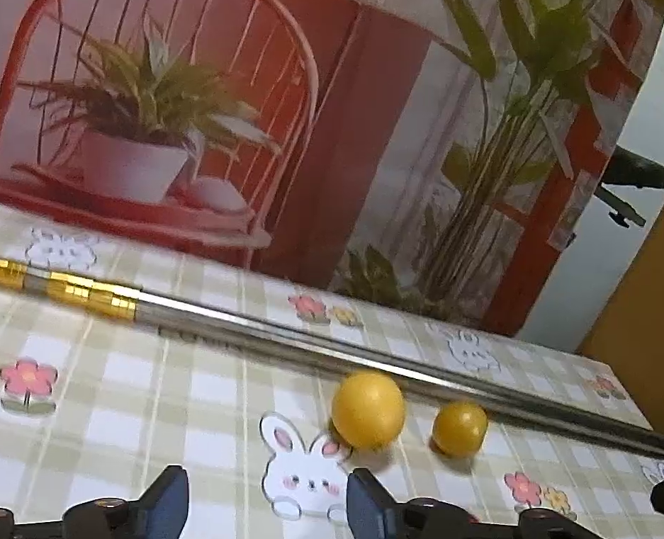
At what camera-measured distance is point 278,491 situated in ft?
1.051

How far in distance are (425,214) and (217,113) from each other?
1.087 ft

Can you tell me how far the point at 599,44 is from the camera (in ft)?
2.318

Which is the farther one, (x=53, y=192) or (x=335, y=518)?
(x=53, y=192)

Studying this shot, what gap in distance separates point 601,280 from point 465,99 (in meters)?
0.659

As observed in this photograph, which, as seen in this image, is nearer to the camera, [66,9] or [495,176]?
[66,9]

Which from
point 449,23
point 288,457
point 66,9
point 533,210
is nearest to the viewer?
point 288,457

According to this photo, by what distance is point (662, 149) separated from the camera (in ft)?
3.229

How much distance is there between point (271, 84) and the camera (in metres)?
0.645

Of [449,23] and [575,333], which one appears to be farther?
[575,333]

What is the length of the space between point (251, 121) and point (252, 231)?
0.160 metres

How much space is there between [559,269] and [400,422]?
90.3 centimetres

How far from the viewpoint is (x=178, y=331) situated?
42.3 centimetres

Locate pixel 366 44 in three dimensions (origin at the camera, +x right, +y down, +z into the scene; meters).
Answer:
(0.050, -0.290, 0.645)

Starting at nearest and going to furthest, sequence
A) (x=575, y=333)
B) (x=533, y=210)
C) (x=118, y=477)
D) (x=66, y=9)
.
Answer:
(x=118, y=477)
(x=66, y=9)
(x=533, y=210)
(x=575, y=333)

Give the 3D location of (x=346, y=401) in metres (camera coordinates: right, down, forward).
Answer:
(0.011, 0.093, 0.373)

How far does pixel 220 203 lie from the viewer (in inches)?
27.96

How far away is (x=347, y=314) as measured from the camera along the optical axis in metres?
0.569

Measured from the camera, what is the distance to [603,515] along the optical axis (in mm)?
419

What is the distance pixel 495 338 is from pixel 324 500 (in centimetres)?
40.4

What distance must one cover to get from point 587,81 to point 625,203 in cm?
37.1

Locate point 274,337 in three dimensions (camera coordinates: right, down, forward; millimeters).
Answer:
(-47, 55, 433)

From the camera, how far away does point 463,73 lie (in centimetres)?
69.1
